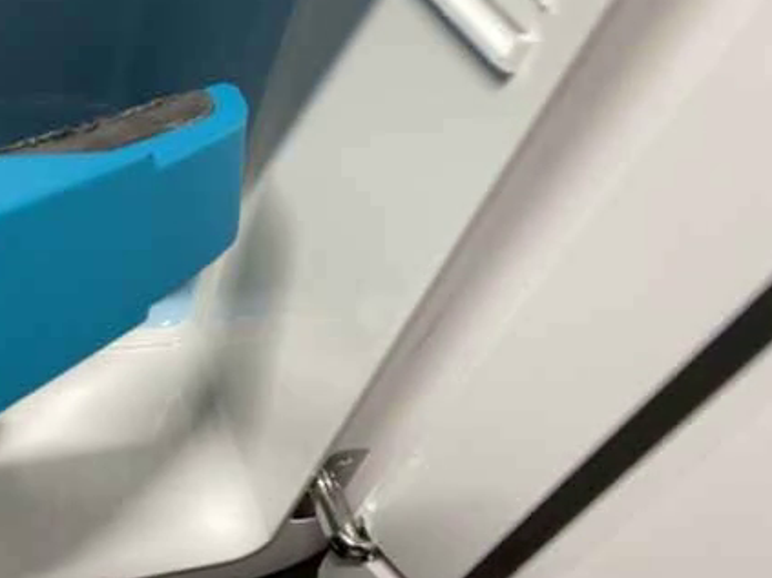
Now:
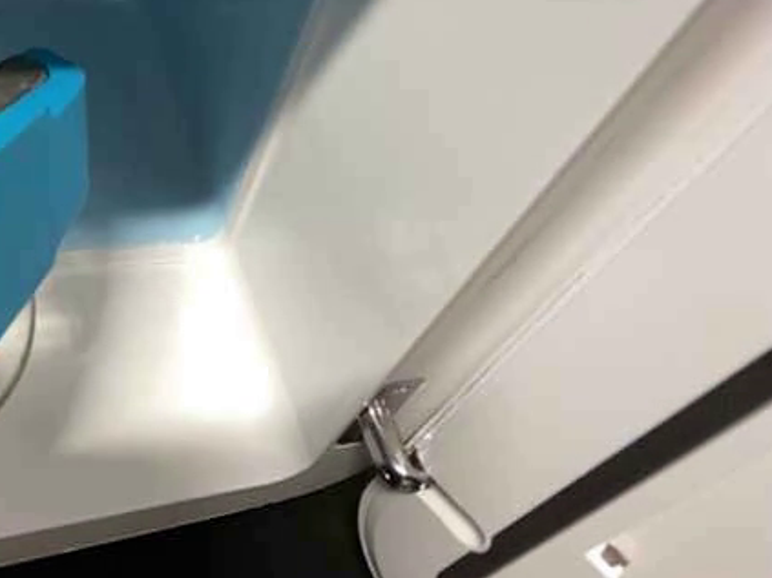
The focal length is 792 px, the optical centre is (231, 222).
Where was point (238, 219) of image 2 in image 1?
[205, 302]
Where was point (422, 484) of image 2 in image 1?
[370, 554]
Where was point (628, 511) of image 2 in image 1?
[548, 569]
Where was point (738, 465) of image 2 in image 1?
[634, 516]
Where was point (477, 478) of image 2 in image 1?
[417, 545]
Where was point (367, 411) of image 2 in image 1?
[317, 482]
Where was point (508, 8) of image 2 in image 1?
[409, 106]
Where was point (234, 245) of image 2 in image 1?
[201, 328]
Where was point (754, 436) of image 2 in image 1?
[644, 486]
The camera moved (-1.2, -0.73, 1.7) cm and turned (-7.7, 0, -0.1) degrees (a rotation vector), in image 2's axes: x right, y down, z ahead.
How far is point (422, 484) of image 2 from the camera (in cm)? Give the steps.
Same point in image 1: (370, 554)
Lens distortion: small
With the camera's turn undone = (370, 554) rotated by (7.7, 0, 0.1) degrees = (363, 435)
Disparity in x = 363 - 422 = -59 px
Pixels from centre = 363 - 231 = 132 px
Depth = (focal length × move right - pixels from centre × move ahead) / disparity = (792 × (-1.2) - 132 × 1.7) / (-59) = (-950.4 - 224.4) / (-59) = -1174.8 / (-59) = 19.9 cm
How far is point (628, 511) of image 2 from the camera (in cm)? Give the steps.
Same point in image 1: (548, 569)
Lens distortion: small
With the camera's turn undone = (548, 569) rotated by (7.7, 0, 0.1) degrees = (532, 449)
Disparity in x = 532 - 628 = -96 px
Pixels from centre = 532 - 231 = 301 px
Depth = (focal length × move right - pixels from centre × move ahead) / disparity = (792 × (-1.2) - 301 × 1.7) / (-96) = (-950.4 - 511.7) / (-96) = -1462.1 / (-96) = 15.2 cm
